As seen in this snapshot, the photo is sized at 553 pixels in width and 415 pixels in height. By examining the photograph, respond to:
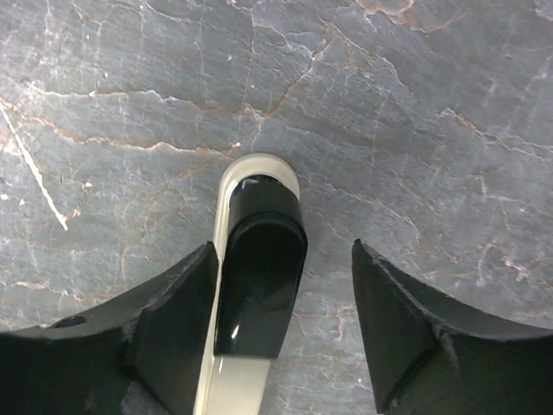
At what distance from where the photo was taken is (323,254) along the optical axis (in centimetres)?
19.2

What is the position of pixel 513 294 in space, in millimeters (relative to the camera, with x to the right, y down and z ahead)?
(140, 51, 215)

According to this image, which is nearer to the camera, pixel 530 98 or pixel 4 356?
pixel 4 356

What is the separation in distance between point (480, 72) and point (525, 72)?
2.4 centimetres

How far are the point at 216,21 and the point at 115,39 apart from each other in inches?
1.63

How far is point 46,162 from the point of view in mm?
163

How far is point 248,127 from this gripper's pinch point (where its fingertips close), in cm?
5.9

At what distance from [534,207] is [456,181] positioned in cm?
5.1

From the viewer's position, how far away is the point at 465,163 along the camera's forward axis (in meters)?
0.186

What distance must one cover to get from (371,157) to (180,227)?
0.098m

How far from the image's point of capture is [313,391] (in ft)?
0.714

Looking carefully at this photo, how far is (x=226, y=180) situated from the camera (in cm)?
17.3

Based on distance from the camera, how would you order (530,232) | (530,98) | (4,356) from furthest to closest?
(530,232)
(530,98)
(4,356)

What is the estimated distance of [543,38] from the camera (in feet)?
0.566

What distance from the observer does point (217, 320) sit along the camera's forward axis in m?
0.137

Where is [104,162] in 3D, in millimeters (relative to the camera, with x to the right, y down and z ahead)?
(-76, -20, 166)

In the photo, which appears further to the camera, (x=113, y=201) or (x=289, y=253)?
(x=113, y=201)

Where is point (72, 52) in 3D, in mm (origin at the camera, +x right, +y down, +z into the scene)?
(-82, -62, 152)

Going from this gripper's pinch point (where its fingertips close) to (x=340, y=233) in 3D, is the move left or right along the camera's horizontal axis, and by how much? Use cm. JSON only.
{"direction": "right", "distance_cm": 2.9}

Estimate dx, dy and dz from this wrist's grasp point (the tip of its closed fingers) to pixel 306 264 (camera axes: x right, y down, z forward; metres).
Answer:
(0.013, 0.012, 0.043)

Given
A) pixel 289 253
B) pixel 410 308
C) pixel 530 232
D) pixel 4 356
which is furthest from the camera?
pixel 530 232

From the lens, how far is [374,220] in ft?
0.622

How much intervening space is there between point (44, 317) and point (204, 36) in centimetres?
15.3

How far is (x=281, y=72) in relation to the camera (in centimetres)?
16.3

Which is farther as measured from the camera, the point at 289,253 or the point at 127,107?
the point at 127,107

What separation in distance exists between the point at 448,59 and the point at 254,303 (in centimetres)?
14.1

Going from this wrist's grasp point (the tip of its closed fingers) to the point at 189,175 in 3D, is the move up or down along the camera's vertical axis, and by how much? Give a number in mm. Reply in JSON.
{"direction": "up", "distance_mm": 32}
